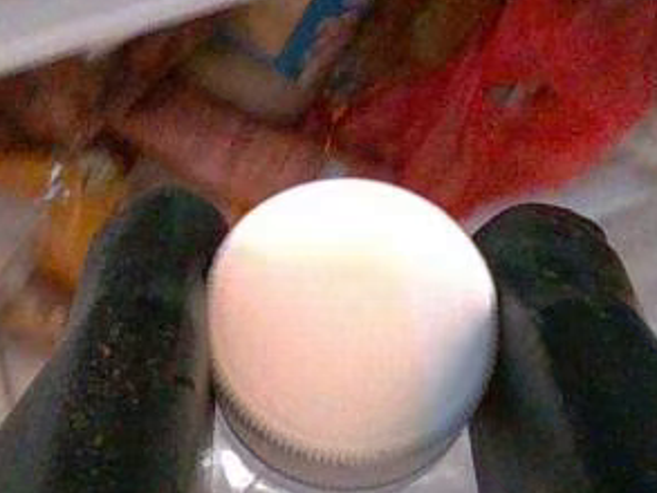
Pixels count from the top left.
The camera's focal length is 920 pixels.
the spot at pixel (88, 386) distance from viewpoint: 6.7 cm
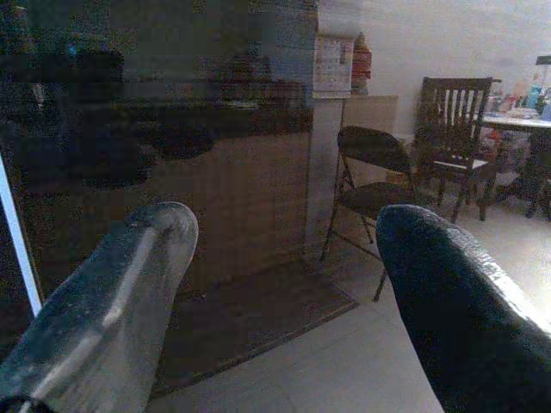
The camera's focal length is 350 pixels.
the spot at pixel (183, 229) distance from viewpoint: 8.8 cm
